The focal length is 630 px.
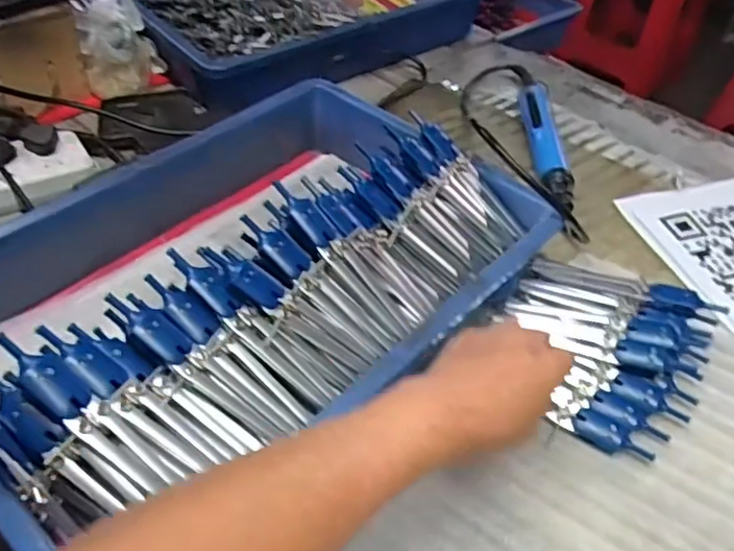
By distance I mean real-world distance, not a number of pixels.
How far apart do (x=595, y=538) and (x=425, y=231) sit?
24.4 centimetres

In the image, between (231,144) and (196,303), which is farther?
(231,144)

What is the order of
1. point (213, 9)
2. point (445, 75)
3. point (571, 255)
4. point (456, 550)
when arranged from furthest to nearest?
point (445, 75) → point (213, 9) → point (571, 255) → point (456, 550)

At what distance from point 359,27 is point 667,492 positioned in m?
0.61

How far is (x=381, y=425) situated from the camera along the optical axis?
29.7 cm

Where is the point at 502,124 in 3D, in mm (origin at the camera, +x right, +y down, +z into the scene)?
(161, -180, 752)

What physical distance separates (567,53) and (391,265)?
78.67 inches

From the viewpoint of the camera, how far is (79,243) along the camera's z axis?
1.863ft

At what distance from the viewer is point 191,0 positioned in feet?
2.50

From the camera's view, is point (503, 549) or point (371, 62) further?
point (371, 62)

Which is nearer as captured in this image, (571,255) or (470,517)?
(470,517)

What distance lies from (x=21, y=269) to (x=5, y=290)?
0.02 meters

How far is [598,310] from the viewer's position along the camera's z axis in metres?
0.52

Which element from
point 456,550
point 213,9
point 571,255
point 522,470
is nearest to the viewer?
point 456,550

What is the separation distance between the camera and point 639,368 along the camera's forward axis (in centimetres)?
47.3

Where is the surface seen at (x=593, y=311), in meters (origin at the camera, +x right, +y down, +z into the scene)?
(0.188, 0.030, 0.521)

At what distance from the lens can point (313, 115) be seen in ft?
2.11

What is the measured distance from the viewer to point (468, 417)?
12.62 inches

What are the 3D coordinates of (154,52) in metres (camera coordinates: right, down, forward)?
(-0.256, -0.269, 0.760)

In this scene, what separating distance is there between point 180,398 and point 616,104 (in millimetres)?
673

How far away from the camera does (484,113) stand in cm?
76.7

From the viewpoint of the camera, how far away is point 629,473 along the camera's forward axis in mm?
430

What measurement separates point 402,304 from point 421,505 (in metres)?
0.14
